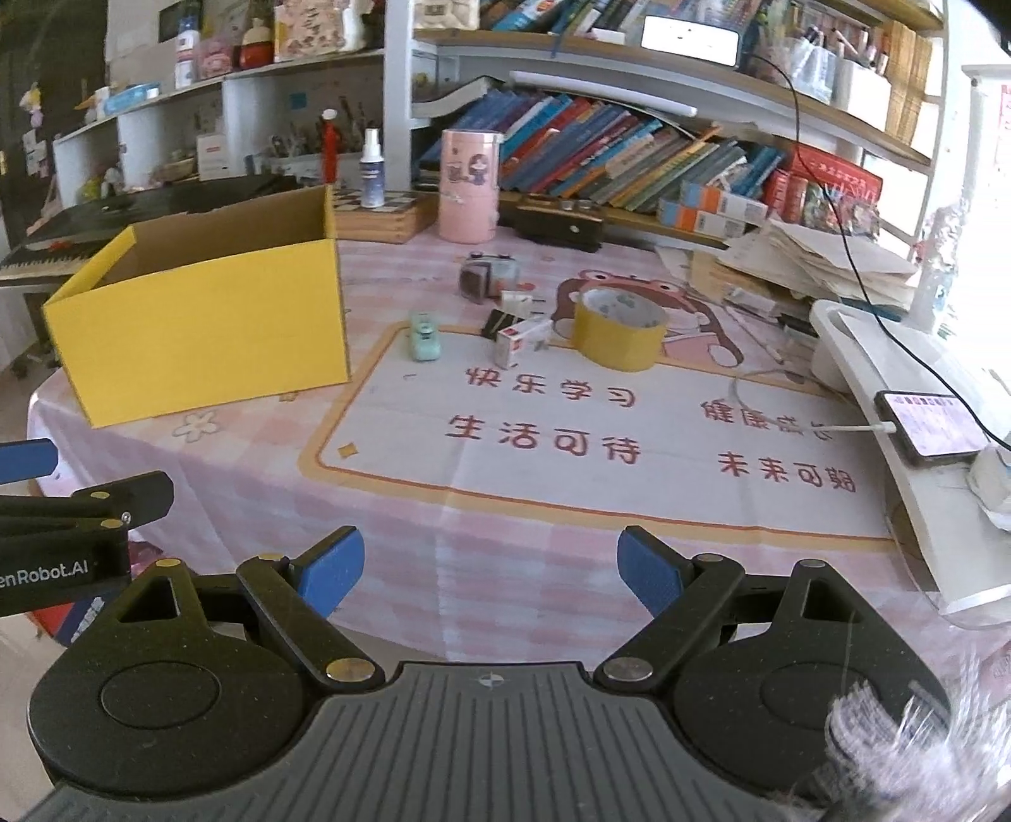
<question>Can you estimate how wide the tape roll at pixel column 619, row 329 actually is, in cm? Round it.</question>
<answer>8 cm.</answer>
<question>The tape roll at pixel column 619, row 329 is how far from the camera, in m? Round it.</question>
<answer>0.37 m.</answer>
